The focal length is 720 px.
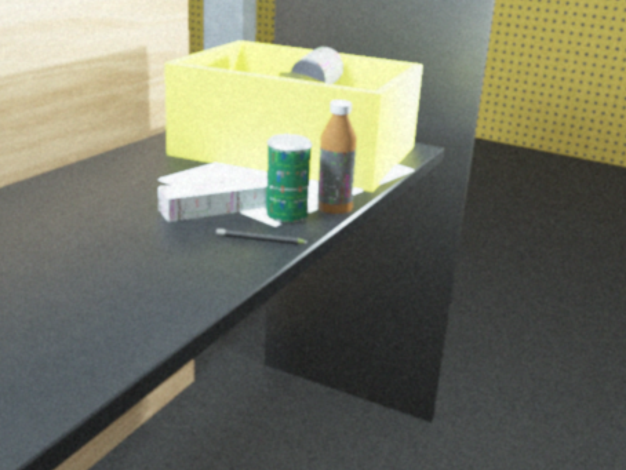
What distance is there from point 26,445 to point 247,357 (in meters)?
1.625

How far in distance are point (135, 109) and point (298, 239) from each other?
0.761 meters

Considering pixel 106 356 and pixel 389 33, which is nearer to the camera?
pixel 106 356

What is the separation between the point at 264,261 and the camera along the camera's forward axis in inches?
38.09

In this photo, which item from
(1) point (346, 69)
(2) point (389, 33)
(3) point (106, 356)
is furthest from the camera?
(2) point (389, 33)

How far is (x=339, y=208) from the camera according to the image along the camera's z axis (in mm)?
1130

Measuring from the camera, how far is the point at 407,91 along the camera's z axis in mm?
1344

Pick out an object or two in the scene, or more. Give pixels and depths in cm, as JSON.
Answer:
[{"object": "pen", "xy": [259, 237], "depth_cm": 102.1}, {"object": "can", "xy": [320, 65], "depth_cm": 135.1}, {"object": "bottle", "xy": [337, 161], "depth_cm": 109.7}]

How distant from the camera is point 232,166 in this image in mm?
1314

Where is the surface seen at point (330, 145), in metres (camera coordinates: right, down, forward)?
(0.026, -0.136, 1.090)

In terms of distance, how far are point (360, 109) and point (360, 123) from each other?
2.3 cm

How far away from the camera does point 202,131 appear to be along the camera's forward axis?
51.57 inches

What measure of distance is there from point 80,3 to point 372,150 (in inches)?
25.88

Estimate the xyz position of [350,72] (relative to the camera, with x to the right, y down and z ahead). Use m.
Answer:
(0.078, -0.333, 1.466)

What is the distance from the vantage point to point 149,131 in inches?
65.96

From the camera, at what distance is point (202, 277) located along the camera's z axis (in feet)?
3.005

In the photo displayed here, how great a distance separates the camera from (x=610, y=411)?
6.778 ft
